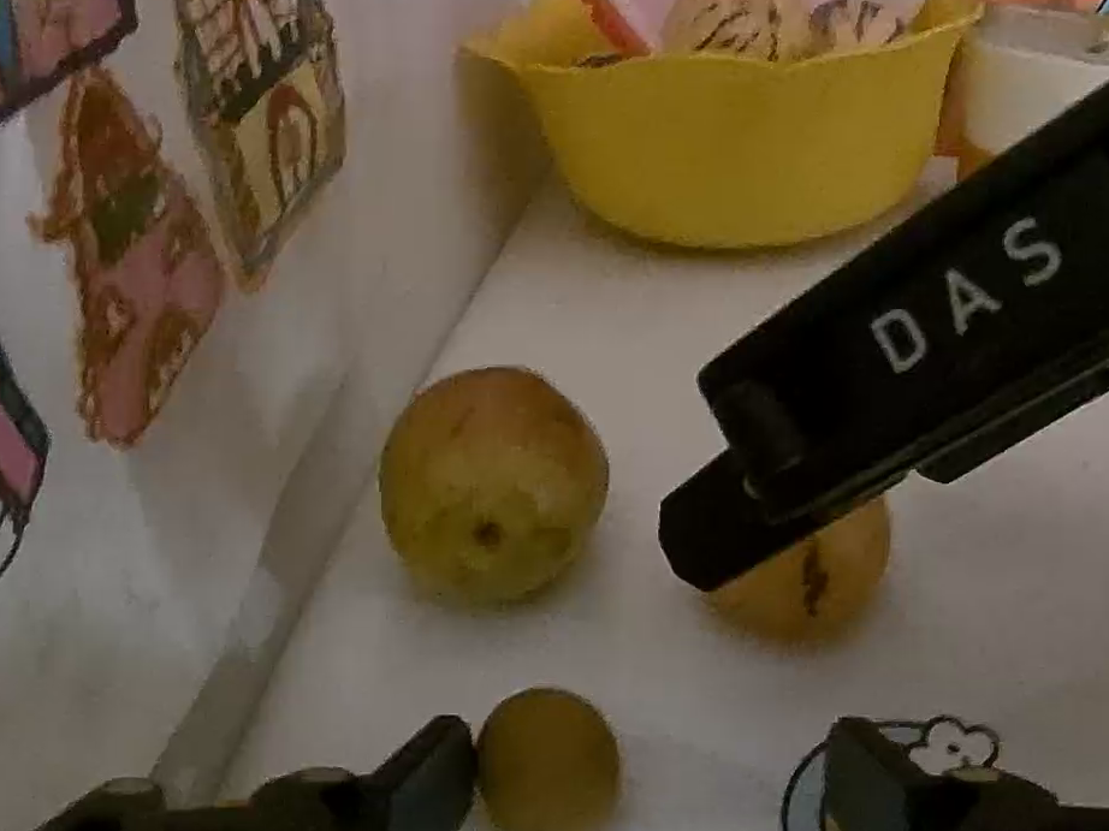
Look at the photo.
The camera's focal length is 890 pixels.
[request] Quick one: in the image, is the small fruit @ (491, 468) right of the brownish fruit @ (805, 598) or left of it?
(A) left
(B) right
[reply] (A) left
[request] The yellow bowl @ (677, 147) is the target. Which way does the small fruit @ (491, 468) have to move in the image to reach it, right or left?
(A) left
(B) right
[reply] (B) right
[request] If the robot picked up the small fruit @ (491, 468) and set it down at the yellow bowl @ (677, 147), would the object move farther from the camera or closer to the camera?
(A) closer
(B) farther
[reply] (B) farther
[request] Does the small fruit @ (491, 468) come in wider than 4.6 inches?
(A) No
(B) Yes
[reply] (A) No
